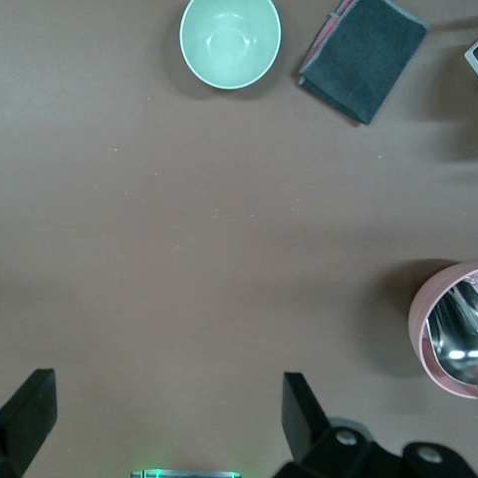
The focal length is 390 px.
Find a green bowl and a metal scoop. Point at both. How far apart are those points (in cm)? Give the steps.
Green bowl: pixel (229, 37), depth ≈ 49.5 cm
Metal scoop: pixel (472, 346), depth ≈ 54.0 cm
Gap across the image ≈ 53.9 cm
Depth gap = 54.0 - 49.5 = 4.5 cm
Straight-line distance = sqrt(gap across the image^2 + depth gap^2) = sqrt(53.9^2 + 4.5^2) = 54.1 cm
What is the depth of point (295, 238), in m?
0.57
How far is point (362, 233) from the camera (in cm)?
56.8
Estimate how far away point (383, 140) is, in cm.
53.6
